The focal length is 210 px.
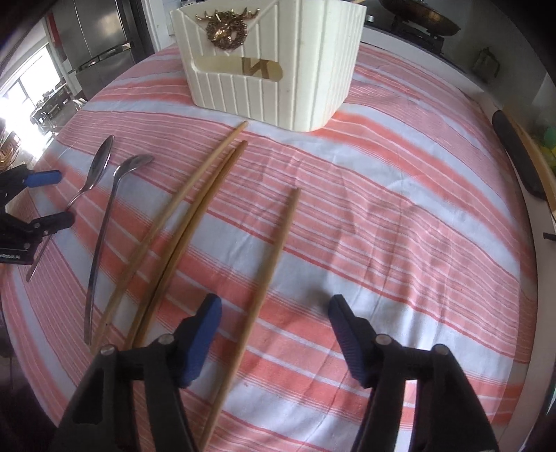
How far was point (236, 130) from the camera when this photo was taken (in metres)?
0.168

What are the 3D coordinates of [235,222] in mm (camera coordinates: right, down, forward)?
(-26, -12, 139)

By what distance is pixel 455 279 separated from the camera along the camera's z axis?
0.120m

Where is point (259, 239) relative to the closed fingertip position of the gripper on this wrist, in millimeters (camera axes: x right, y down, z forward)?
(-11, -37, 6)

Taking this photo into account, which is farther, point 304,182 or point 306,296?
point 304,182

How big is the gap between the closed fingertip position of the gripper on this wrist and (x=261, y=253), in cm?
3.0

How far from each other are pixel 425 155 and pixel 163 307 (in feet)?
0.862

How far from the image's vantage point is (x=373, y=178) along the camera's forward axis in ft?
0.501

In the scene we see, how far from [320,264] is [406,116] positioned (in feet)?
0.704

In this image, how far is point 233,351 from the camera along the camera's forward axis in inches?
4.29

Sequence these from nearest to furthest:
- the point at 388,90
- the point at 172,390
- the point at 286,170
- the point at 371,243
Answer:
the point at 172,390
the point at 371,243
the point at 286,170
the point at 388,90

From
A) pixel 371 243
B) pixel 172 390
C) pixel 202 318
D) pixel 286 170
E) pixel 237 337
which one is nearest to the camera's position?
pixel 172 390

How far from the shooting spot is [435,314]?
111 mm

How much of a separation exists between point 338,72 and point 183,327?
0.671ft

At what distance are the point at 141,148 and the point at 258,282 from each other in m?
0.179

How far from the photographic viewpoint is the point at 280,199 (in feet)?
0.478

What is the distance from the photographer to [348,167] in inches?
6.16

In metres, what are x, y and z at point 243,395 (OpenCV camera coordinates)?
(-0.018, 0.090, 0.099)

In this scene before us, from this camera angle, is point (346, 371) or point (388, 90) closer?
point (346, 371)

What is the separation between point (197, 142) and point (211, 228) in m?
0.090

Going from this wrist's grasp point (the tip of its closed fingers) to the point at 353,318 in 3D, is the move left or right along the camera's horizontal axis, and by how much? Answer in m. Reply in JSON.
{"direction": "right", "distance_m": 0.036}

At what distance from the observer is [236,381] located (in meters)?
0.102

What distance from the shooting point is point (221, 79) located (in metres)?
0.147

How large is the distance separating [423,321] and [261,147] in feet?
0.586

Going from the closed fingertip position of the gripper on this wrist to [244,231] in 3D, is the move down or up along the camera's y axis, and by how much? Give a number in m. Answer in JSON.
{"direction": "up", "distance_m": 0.042}

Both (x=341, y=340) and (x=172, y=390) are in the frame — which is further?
(x=341, y=340)

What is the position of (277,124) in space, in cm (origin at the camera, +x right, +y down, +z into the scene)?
(0.3, -10.3, 17.0)
